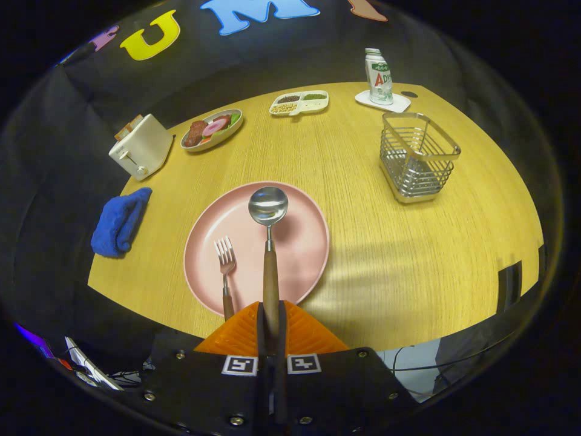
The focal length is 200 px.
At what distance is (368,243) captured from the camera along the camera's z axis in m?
0.236

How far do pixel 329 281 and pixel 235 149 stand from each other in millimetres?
380

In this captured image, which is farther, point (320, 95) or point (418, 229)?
point (320, 95)

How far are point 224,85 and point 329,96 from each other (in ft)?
1.375

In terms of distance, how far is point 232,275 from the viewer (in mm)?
251

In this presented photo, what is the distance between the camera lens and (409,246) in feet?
0.715

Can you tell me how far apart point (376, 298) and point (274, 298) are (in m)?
0.132

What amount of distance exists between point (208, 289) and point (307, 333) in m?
0.194

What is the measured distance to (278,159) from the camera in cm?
36.6

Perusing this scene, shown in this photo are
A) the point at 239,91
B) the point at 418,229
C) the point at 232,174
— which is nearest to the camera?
the point at 418,229

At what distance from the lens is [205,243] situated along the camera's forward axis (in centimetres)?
28.7

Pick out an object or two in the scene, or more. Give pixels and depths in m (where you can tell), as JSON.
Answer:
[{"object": "bottle", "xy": [379, 77]}, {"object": "pink plate", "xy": [304, 242], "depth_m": 0.252}, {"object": "spoon", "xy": [269, 242]}, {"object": "wire cutlery holder", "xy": [417, 156]}, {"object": "fork", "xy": [226, 266], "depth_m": 0.254}, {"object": "divided snack tray", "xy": [299, 102], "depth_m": 0.467}]

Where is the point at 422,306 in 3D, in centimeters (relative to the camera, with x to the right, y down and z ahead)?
(15.9, 11.4, 17.3)

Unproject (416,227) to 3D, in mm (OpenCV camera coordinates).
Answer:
(170, 12, 229)

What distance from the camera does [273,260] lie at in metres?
0.166

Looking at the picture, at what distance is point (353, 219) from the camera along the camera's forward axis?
26.0 centimetres

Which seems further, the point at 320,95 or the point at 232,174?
the point at 320,95

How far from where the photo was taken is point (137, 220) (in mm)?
369
